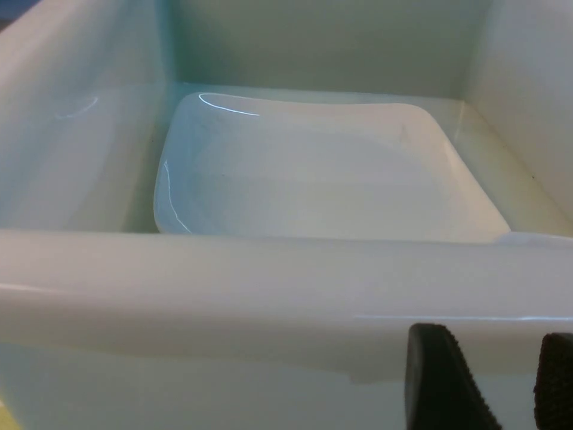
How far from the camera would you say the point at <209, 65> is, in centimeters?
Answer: 54 centimeters.
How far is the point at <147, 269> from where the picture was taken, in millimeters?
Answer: 124 millimeters.
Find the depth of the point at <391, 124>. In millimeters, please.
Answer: 501 millimeters.
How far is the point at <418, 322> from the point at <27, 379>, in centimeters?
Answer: 13 centimeters.
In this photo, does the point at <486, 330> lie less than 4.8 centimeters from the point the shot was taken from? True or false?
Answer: False.
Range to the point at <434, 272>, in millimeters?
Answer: 128 millimeters.
